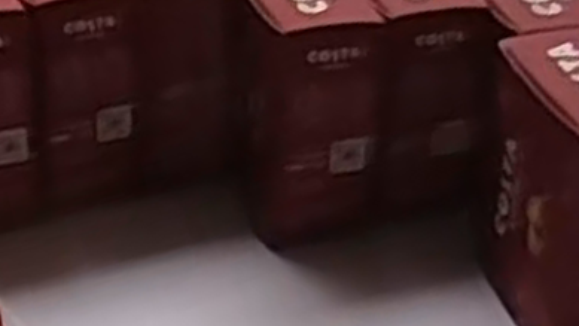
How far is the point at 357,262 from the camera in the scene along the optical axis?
602 mm

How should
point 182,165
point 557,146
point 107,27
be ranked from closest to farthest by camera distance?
point 557,146
point 107,27
point 182,165

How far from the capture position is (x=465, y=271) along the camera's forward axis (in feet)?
1.993

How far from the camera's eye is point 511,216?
556 millimetres

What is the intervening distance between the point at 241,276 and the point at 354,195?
7.2cm

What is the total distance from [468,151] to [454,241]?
47 millimetres

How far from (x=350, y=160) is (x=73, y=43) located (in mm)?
145

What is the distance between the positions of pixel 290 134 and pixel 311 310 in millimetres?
89

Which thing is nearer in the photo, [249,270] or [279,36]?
[279,36]

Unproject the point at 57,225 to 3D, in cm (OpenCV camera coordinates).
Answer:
(-12.2, 3.3, 62.0)

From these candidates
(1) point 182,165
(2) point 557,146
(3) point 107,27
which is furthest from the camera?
(1) point 182,165

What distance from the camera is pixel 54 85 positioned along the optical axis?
57.9 centimetres

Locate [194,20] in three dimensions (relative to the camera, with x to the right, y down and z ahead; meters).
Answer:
(-0.047, -0.071, 0.593)

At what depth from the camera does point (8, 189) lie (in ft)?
1.952

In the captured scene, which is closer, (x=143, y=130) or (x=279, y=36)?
(x=279, y=36)

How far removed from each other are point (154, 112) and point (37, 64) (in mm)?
71

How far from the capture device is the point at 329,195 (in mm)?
592

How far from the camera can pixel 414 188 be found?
1.978ft

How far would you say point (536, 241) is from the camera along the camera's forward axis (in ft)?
1.758

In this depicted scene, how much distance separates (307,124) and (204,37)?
0.236ft

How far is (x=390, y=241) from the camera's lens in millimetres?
605

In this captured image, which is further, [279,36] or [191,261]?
[191,261]

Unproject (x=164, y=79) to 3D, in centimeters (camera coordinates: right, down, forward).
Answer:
(-6.3, -4.2, 60.2)
